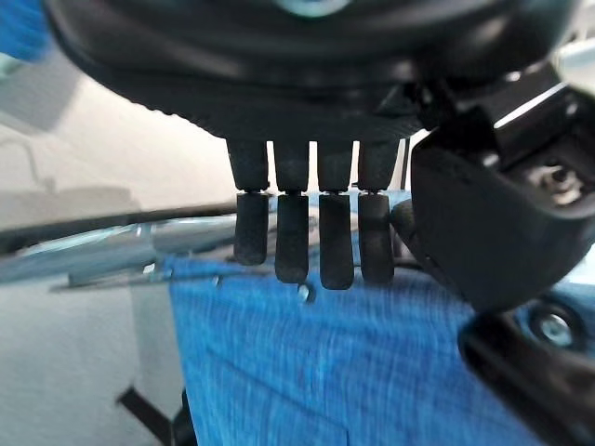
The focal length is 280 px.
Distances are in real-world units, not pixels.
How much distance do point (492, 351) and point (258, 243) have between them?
0.328 feet

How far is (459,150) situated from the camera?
0.061 meters

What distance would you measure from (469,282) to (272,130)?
71 mm

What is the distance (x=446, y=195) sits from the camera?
0.231ft

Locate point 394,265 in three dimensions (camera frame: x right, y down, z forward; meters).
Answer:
(0.039, 0.016, 0.132)

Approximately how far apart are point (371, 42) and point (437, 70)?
1.3 centimetres

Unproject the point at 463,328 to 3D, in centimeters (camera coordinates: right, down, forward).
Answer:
(4.7, 3.0, 8.7)

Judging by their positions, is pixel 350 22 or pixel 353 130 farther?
pixel 353 130

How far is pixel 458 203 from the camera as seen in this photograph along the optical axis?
68mm

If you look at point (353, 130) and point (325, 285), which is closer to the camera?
point (353, 130)

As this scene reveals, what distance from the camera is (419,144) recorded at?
7.3 centimetres

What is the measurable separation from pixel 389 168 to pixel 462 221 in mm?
60

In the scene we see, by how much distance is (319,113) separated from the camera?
2.64 inches

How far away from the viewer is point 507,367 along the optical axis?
0.071 m

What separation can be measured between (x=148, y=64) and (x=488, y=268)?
0.085 m

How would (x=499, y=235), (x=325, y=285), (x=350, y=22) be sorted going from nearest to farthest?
(x=350, y=22) → (x=499, y=235) → (x=325, y=285)

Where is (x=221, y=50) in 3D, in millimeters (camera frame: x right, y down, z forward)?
(-15, -29, 46)

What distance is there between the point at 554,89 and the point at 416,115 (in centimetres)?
2.5

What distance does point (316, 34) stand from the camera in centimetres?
4.3

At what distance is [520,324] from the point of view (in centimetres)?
7.4

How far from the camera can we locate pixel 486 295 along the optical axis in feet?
0.251

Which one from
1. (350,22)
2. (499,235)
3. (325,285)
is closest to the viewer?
(350,22)

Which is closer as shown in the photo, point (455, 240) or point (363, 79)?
point (363, 79)
